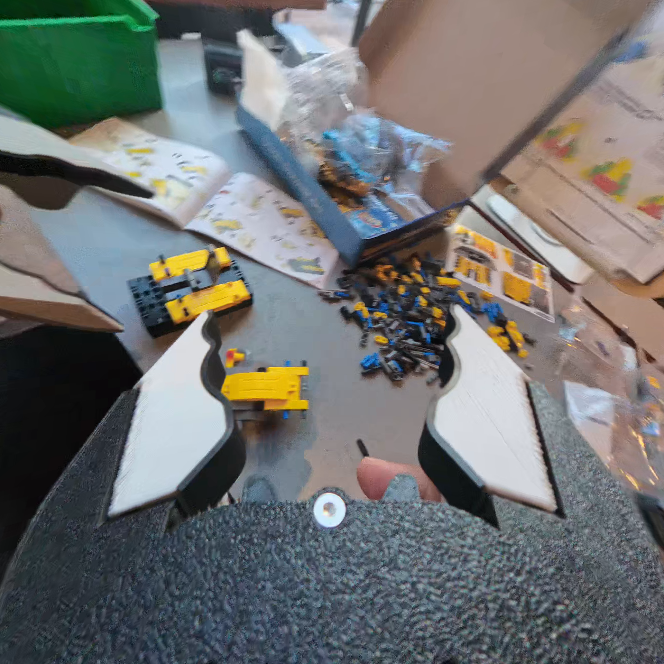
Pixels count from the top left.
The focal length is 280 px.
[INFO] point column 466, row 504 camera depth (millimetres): 63
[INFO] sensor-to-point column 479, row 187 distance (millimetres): 428
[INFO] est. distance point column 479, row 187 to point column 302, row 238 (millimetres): 287
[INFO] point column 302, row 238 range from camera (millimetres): 381
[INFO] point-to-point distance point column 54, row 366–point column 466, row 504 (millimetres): 449
